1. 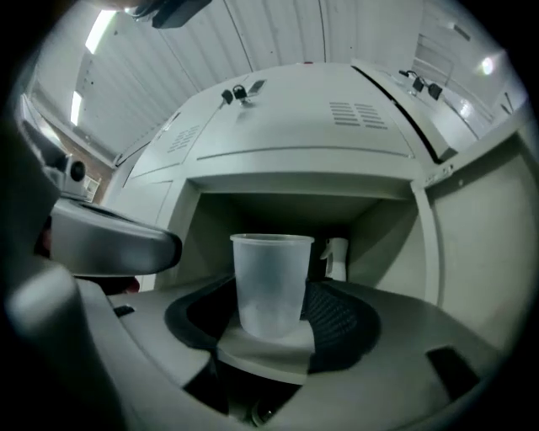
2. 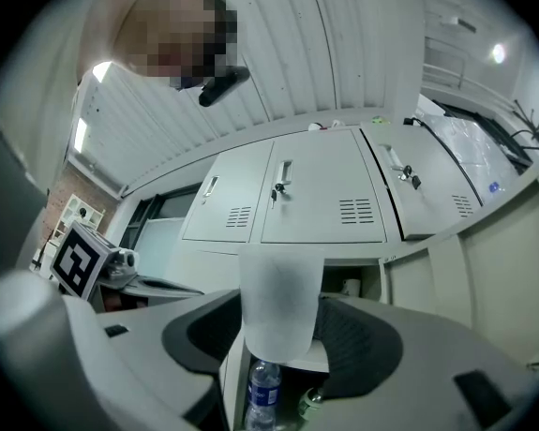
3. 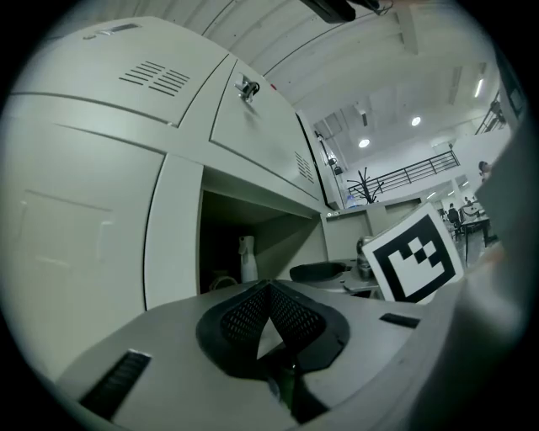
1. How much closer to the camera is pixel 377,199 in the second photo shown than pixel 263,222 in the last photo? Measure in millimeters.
147 millimeters
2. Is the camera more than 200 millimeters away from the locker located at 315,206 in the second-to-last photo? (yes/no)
yes
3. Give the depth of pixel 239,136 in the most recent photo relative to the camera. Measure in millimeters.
134 millimeters
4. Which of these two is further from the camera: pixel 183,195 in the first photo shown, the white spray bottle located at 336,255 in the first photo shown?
the white spray bottle located at 336,255 in the first photo shown
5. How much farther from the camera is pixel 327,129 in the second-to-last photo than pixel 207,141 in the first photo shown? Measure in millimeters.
292 millimeters
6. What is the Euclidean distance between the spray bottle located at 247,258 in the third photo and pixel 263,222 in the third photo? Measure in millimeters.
123 millimeters
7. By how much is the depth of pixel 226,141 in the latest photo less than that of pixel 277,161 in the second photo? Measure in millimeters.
327 millimeters
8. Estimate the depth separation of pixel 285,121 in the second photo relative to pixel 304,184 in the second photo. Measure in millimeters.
962 millimeters
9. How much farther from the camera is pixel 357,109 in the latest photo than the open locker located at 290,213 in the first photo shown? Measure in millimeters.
2503 millimeters
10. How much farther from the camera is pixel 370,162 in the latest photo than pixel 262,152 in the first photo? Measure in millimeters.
4140 millimeters
